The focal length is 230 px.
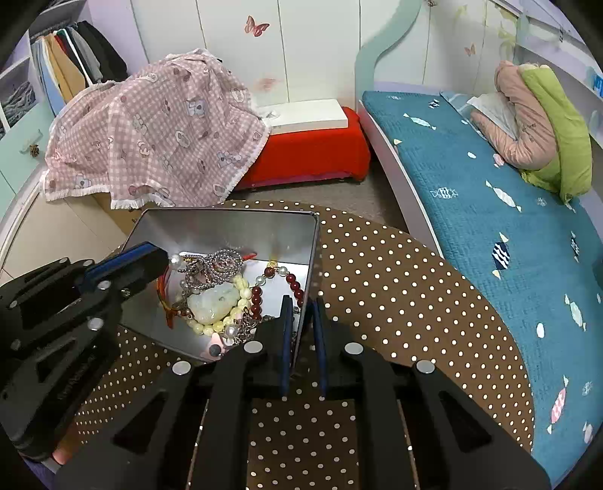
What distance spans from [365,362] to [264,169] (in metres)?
1.139

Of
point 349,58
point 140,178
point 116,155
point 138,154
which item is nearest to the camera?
point 116,155

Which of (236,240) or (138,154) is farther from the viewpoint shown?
(138,154)

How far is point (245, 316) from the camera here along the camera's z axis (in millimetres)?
160

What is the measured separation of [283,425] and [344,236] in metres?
0.163

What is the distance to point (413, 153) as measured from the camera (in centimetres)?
71.2

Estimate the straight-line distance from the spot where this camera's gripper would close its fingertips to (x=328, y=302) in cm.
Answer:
4.9

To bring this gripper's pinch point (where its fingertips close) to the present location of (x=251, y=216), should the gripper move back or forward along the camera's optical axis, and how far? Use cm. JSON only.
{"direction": "forward", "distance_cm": 1.9}

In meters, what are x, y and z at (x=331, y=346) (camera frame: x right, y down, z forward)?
(0.011, 0.038, 0.082)

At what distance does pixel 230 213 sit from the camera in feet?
0.489

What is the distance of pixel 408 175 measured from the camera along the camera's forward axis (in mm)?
692

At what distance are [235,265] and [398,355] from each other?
14.4 cm

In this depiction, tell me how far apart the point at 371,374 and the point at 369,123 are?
1154 millimetres

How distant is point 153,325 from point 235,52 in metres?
1.281

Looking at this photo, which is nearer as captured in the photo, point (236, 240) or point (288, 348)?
point (288, 348)

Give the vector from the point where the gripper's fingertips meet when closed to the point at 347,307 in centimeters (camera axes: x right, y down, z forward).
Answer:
(3.4, 1.0, 4.1)

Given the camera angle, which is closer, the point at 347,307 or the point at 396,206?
the point at 347,307

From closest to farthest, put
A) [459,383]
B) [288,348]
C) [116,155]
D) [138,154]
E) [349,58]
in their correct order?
[288,348], [459,383], [116,155], [138,154], [349,58]

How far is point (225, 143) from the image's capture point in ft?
3.039

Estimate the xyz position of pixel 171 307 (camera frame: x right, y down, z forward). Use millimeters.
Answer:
(-111, 53, 173)

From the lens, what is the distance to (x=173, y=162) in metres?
0.676

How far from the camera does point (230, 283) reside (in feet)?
0.596

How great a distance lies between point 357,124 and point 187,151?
80.5 centimetres

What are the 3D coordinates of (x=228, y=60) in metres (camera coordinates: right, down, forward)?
(-0.380, -0.965, 0.882)

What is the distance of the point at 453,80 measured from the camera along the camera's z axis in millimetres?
912

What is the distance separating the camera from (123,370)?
0.146 m

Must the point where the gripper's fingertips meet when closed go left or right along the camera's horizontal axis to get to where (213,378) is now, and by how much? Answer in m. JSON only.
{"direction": "left", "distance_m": 0.030}
